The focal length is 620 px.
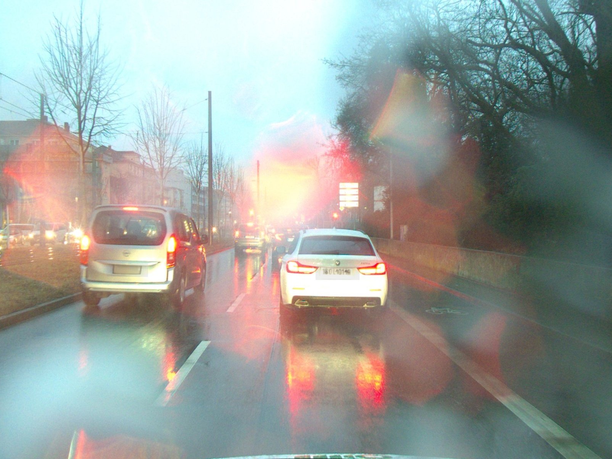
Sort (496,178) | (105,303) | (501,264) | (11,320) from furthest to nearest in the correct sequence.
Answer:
(496,178) → (501,264) → (105,303) → (11,320)

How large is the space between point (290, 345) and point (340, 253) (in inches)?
62.7

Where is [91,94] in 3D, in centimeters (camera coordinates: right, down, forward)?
(-581, -349, 1676)

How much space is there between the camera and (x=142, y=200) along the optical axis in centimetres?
1036

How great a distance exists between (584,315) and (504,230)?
26.5 ft

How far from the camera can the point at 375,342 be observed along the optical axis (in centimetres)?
968

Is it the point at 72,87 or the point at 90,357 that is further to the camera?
the point at 72,87

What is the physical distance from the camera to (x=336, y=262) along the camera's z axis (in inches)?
385

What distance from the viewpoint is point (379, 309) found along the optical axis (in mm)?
9713

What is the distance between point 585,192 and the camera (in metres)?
12.8

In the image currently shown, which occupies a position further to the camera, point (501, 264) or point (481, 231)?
point (481, 231)

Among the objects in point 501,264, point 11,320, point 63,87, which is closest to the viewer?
point 11,320

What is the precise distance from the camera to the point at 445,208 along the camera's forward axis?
2497 centimetres

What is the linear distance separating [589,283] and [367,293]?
375 cm

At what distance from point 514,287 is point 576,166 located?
301 centimetres

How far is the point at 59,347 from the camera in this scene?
1008 centimetres

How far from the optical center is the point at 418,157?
2927 centimetres

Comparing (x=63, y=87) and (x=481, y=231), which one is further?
(x=481, y=231)

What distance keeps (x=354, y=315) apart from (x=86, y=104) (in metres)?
10.7

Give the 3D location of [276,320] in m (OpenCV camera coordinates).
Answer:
(-0.46, 1.36, 9.72)

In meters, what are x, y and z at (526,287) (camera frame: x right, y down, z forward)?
(4.65, 1.17, 13.01)

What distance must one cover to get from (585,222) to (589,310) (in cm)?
318

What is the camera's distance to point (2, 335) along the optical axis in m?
8.35
